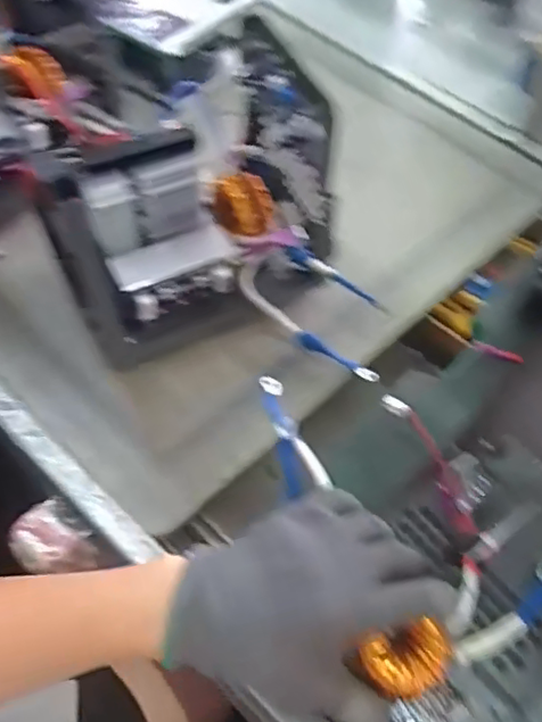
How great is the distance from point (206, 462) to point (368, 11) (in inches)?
32.73

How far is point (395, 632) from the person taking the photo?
0.371 meters

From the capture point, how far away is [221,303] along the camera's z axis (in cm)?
57.3

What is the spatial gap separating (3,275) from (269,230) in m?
0.247

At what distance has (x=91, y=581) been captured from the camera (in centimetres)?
38.9

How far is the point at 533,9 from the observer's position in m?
0.781

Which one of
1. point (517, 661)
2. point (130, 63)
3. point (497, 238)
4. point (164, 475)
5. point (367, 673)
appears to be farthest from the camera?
point (130, 63)

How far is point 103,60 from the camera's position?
0.823 meters

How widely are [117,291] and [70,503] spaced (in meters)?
0.165

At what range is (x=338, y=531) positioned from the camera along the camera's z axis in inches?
15.06

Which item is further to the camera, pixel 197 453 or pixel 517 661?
pixel 197 453

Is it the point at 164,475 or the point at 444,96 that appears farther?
the point at 444,96

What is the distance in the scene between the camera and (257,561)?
1.187ft

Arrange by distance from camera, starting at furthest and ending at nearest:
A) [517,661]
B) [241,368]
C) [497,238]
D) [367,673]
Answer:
1. [497,238]
2. [241,368]
3. [517,661]
4. [367,673]

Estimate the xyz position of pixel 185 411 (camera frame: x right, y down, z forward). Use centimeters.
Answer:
(-7.0, 4.1, 54.7)

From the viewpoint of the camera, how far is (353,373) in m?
0.578

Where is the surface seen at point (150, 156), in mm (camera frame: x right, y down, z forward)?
(-94, -160, 531)

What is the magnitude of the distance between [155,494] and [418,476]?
19.9 cm

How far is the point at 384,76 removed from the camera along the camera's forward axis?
839mm

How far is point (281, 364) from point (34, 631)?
290 millimetres

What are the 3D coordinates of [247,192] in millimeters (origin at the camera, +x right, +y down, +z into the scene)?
(-20, -145, 585)

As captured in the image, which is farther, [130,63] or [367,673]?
[130,63]

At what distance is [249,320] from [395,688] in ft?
1.041
